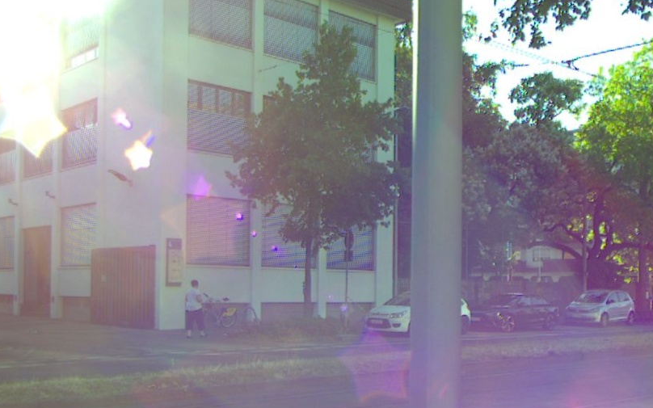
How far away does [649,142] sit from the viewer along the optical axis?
36.3m

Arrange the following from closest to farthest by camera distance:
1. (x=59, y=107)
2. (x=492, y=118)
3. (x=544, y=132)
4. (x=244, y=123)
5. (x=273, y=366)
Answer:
(x=273, y=366) < (x=244, y=123) < (x=59, y=107) < (x=544, y=132) < (x=492, y=118)

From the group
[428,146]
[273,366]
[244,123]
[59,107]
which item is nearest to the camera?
[428,146]

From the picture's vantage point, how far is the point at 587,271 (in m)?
44.1

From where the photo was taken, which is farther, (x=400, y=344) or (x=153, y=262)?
(x=153, y=262)

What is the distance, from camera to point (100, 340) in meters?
19.5

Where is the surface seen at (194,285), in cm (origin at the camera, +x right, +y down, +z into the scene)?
(-447, 265, 2660)

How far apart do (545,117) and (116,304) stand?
25160mm

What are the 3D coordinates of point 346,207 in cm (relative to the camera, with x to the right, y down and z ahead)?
(64, 11, 2622)

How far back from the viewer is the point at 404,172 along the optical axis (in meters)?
3.79

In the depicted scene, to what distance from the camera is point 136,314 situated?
26023 mm

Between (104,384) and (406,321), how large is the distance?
24.4 ft

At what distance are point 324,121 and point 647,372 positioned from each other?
43.3ft

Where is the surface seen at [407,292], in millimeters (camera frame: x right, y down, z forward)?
(371, 387, 3620)

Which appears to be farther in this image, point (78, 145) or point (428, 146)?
point (78, 145)

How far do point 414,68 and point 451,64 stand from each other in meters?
0.18

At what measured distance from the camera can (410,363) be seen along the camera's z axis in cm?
359

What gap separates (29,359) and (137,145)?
12.8 m

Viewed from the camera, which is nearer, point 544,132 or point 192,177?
point 192,177

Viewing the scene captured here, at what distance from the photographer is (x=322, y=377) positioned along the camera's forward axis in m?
12.1

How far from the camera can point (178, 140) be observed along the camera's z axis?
2645 cm

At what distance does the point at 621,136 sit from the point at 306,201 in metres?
21.1

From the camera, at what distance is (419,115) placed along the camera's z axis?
364 centimetres
